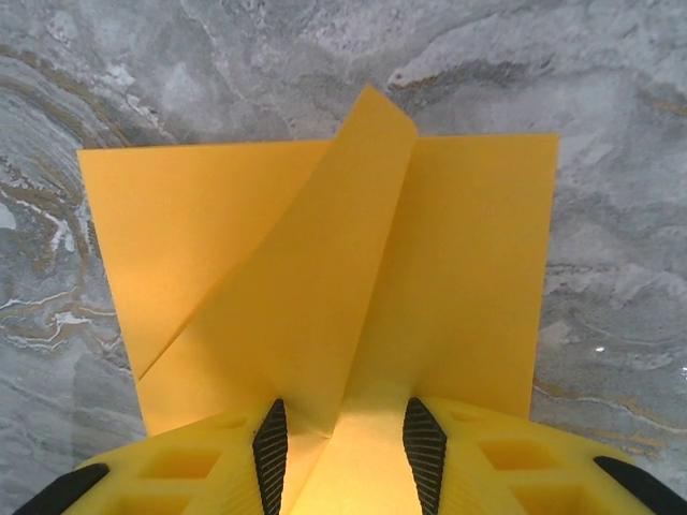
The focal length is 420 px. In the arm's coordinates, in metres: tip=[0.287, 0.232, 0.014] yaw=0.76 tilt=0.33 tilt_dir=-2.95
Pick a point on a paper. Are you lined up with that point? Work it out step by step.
Paper: at (351, 274)
Spot straight below the gripper: (351, 412)
Gap right in the picture ≈ 0.001 m
Gap up in the picture ≈ 0.034 m
Picture right, in the arm's axes = (cos(yaw), sin(yaw)) = (cos(0.76), sin(0.76)) = (0.725, 0.689)
Picture up, in the arm's axes = (-sin(yaw), cos(yaw)) = (-0.689, 0.725)
Move = gap right × picture right + gap up × picture up = 0.001 × (0.725, 0.689) + 0.034 × (-0.689, 0.725) = (-0.023, 0.025) m
Target = tip + move = (0.287, 0.232) + (-0.023, 0.025) = (0.264, 0.257) m
Distance to move = √((-0.023)² + 0.025²) = 0.034 m
Lined up (within 0.02 m)? 0.034 ≥ 0.02, so no
